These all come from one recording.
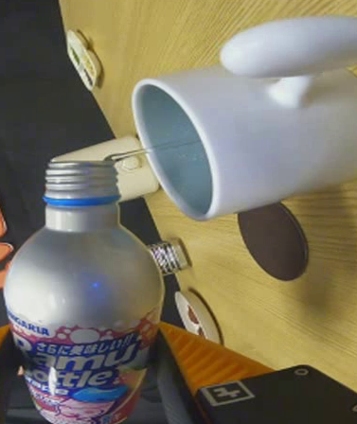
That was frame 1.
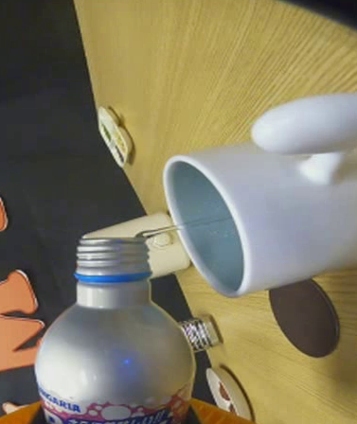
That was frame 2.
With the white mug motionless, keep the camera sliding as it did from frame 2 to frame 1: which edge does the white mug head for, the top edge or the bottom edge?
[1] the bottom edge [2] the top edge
2

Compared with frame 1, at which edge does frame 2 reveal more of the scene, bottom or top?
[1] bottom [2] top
2

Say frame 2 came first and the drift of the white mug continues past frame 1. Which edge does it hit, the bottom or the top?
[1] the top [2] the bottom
1

